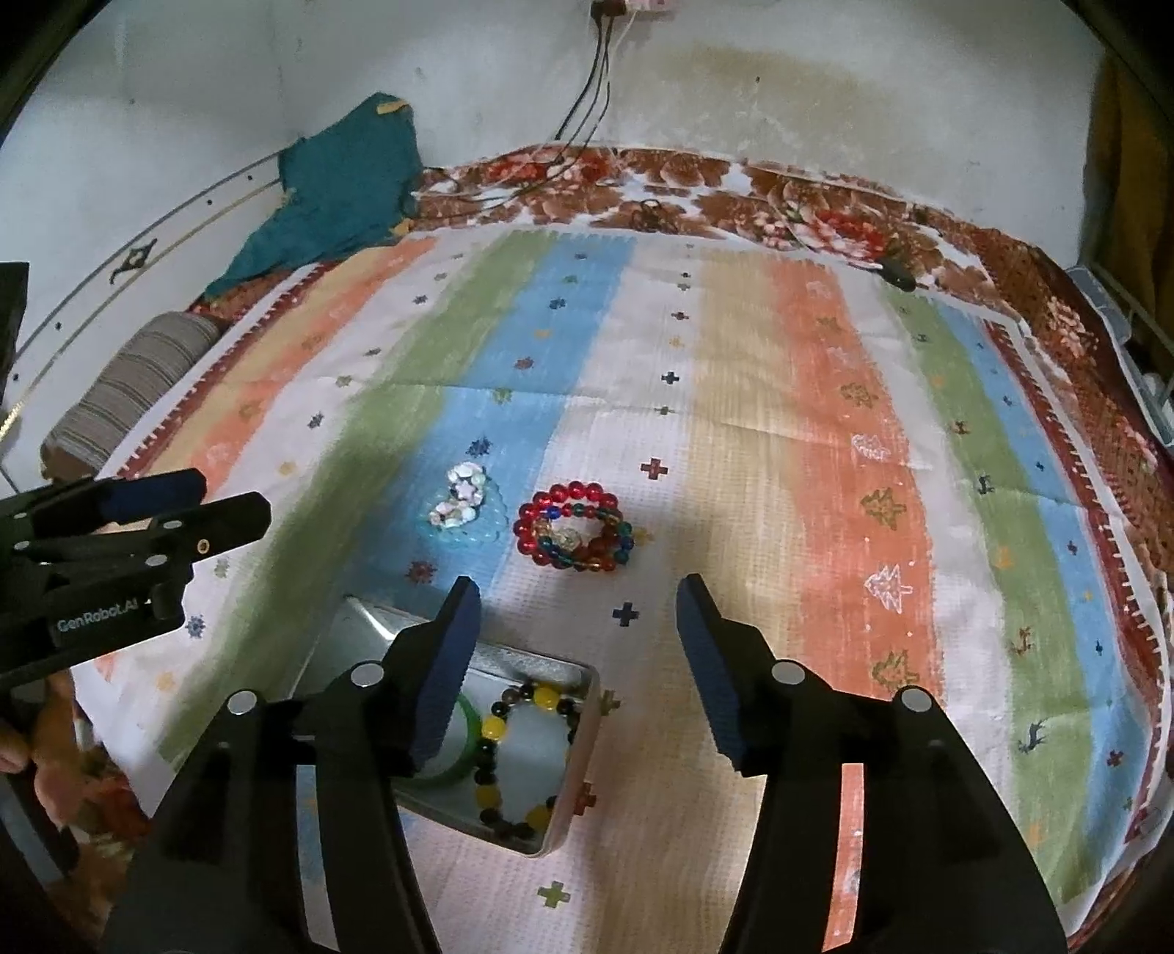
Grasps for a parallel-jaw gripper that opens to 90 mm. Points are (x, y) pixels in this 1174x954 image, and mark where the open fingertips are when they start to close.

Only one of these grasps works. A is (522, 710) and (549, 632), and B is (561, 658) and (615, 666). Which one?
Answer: A

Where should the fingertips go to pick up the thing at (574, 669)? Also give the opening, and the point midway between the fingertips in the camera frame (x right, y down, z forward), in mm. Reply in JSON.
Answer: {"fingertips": [[547, 760], [601, 773]], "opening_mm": 26, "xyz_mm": [-6, 134, 180]}

